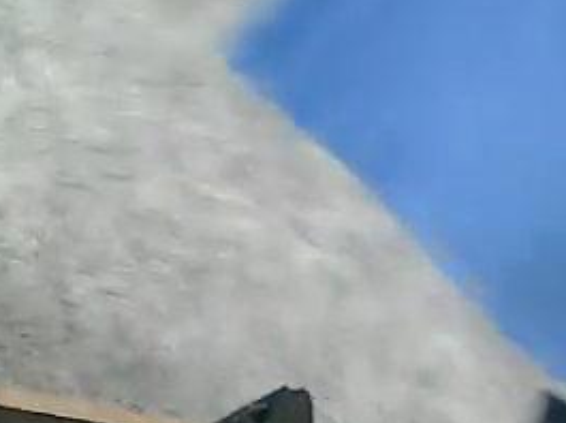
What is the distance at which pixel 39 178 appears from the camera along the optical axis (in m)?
0.192

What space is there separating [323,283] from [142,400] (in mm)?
53

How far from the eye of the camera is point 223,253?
0.194 meters

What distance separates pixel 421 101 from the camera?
172mm

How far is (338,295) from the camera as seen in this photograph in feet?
0.638

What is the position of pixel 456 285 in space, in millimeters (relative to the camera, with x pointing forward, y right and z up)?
(189, 34, -15)

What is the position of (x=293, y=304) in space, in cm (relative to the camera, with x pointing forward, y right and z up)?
(19.7, 0.2, -1.9)

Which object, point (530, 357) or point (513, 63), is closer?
point (513, 63)

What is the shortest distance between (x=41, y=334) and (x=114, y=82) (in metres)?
0.062

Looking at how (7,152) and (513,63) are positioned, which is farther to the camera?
(7,152)

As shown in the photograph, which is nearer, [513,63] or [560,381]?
[513,63]

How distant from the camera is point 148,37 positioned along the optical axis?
0.175m

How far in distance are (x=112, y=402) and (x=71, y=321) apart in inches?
0.90

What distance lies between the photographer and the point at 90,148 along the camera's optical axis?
0.613 ft

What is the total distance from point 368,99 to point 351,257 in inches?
1.33

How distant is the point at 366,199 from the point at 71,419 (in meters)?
0.090

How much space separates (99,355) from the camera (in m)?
0.212

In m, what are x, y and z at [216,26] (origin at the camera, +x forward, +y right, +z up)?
(0.171, -0.011, 0.032)

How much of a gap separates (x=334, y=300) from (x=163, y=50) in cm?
5.9

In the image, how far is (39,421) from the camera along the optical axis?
0.224 meters

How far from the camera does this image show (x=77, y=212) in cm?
19.4
